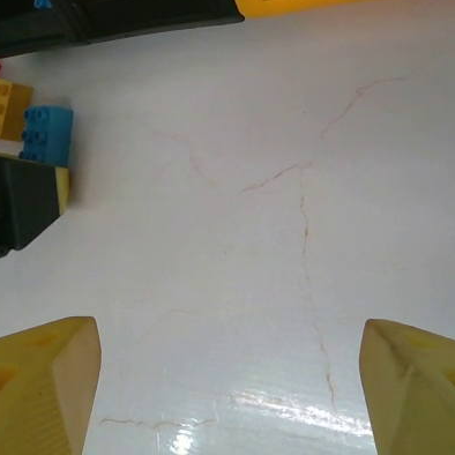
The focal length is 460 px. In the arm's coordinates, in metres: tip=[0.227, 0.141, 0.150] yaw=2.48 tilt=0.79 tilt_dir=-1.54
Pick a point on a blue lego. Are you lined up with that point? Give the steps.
Blue lego: at (47, 131)
Where the gripper would land if lowered straight down: (393, 279)
Gap right in the image ≈ -0.236 m
Gap up in the image ≈ 0.094 m
Image right, in the arm's axes = (cos(yaw), sin(yaw)) = (cos(2.48), sin(2.48)) = (-0.789, 0.614)
Image up, in the arm's axes = (-sin(yaw), cos(yaw)) = (-0.614, -0.789)
Move = gap right × image right + gap up × image up = -0.236 × (-0.789, 0.614) + 0.094 × (-0.614, -0.789) = (0.128, -0.219) m
Target = tip + move = (0.227, 0.141) + (0.128, -0.219) = (0.355, -0.078) m
Distance to move = √(0.128² + (-0.219)²) = 0.254 m
Lined up (within 0.02 m)? 0.254 ≥ 0.02, so no
